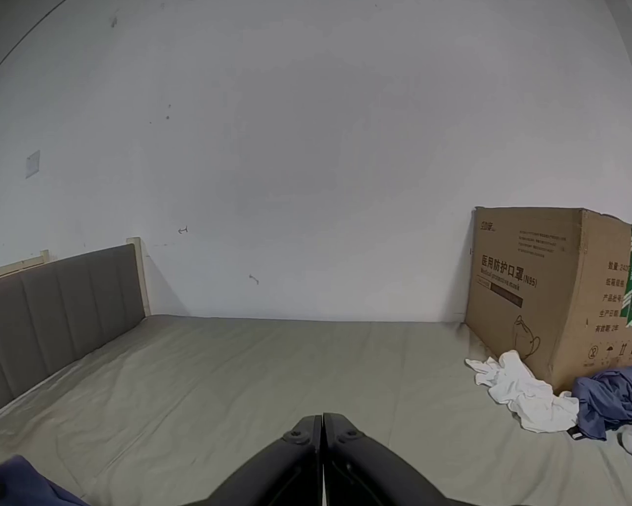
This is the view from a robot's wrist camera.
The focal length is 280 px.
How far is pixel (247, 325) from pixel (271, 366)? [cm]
35.6 centimeters.
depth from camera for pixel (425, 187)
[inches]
40.9 inches.
